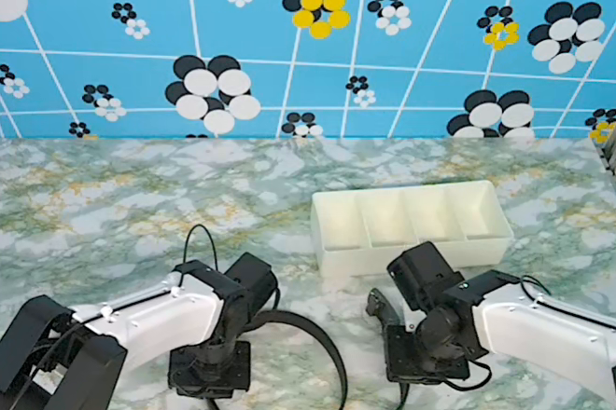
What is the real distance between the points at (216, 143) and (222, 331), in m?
0.575
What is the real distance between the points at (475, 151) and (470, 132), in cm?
3.5
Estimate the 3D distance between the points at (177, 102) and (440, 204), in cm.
47.7
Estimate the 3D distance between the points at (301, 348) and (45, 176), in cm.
54.2
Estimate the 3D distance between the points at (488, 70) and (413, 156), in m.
0.192
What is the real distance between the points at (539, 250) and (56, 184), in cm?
80.8
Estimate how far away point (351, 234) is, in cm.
111.9
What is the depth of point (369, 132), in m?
1.248
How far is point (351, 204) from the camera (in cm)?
110.4
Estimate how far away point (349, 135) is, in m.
1.262
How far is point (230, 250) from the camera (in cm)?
109.7
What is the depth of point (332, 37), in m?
1.086
